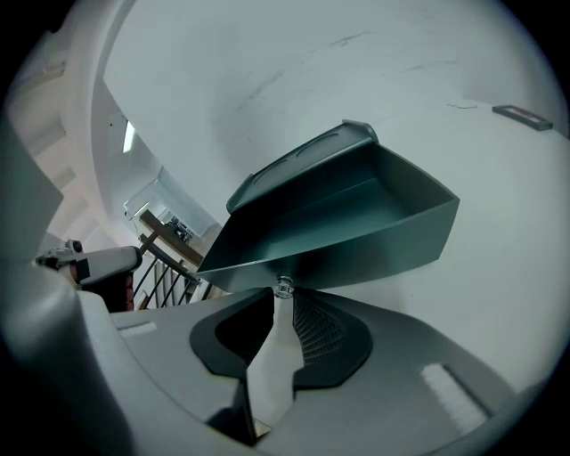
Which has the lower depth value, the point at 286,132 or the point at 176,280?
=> the point at 286,132
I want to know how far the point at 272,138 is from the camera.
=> 0.433 metres
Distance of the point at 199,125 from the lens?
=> 0.418 metres
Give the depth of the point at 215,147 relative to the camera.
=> 0.483 metres
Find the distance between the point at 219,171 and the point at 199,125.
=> 0.219 metres
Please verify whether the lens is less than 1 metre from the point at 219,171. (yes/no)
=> yes
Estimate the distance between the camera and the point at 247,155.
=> 0.494 metres
